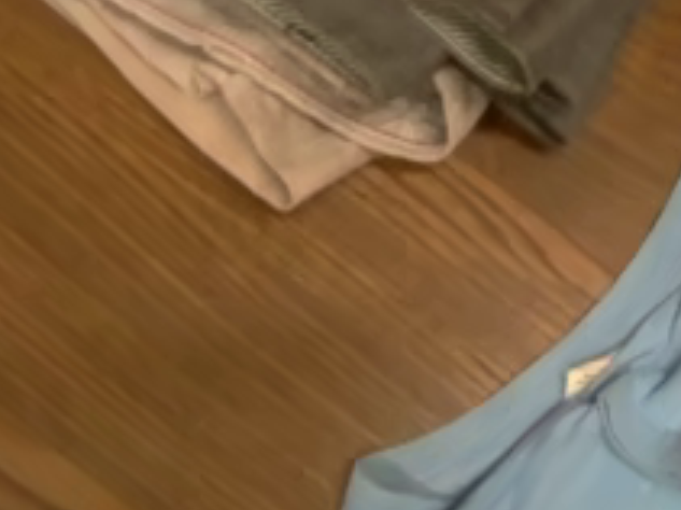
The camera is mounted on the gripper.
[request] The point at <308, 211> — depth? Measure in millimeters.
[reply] 386
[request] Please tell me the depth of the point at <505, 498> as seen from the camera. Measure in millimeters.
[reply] 356
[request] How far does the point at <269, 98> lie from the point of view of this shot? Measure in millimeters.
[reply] 373
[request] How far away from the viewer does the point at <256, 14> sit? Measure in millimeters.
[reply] 367
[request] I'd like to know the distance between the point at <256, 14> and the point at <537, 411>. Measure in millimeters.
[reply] 165
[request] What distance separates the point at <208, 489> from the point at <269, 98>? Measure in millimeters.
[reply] 132
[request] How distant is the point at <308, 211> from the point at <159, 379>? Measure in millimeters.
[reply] 75
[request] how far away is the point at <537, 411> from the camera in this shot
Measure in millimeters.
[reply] 367
